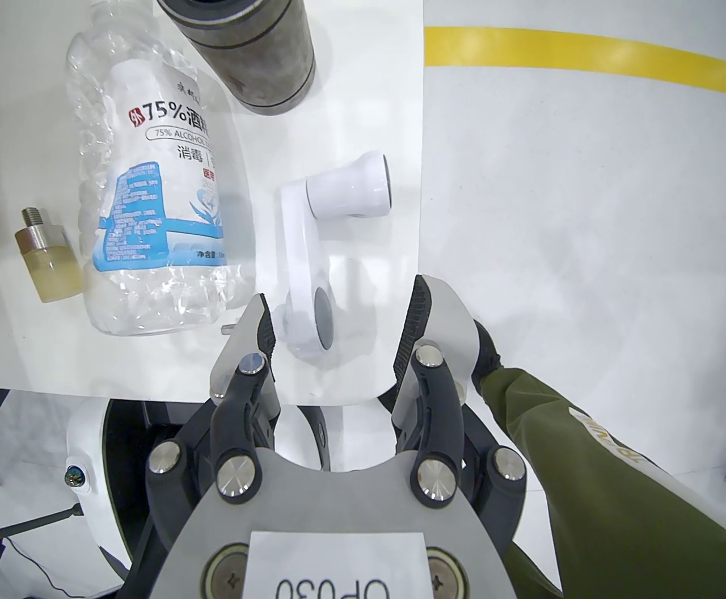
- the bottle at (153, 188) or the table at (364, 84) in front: bottle
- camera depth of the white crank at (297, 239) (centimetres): 13.9
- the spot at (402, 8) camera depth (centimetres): 13.4
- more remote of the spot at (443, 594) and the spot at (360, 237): spot at (360, 237)
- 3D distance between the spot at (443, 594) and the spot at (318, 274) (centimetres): 12.8
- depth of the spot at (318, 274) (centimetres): 15.0
